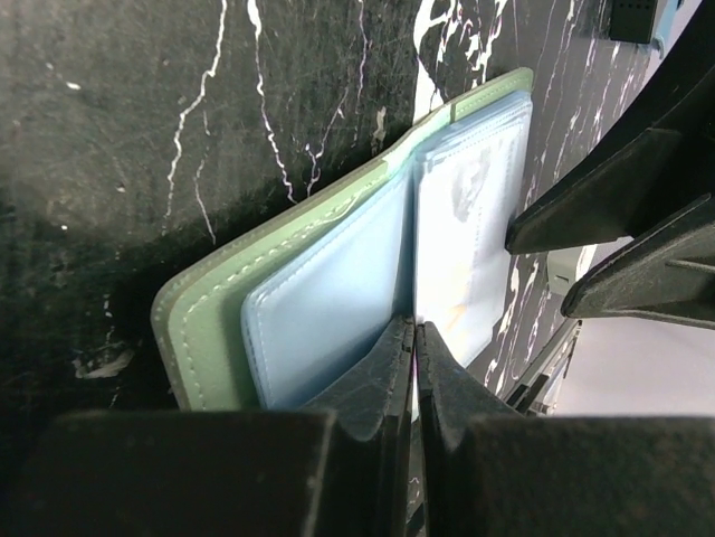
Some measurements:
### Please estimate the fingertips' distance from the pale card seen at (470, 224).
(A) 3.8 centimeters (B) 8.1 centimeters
A

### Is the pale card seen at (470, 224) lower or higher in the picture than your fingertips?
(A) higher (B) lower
A

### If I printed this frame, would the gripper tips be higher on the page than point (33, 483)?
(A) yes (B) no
A

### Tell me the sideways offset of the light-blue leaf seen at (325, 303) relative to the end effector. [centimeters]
left by 1.7 centimeters

